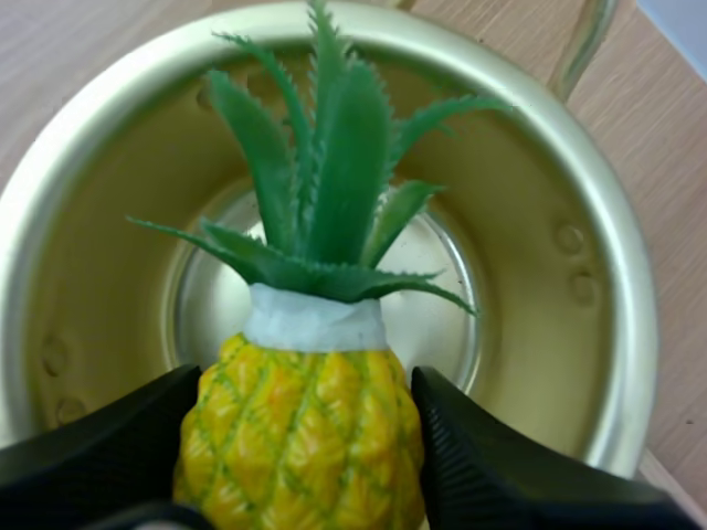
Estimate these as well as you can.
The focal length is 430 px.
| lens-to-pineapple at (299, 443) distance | 7.6 centimetres |
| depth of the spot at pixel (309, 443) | 7.6 centimetres |
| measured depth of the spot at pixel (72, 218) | 10.4 centimetres |
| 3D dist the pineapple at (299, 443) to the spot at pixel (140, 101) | 8.7 centimetres |
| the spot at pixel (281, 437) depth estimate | 7.7 centimetres |
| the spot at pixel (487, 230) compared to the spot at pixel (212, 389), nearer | the spot at pixel (212, 389) |
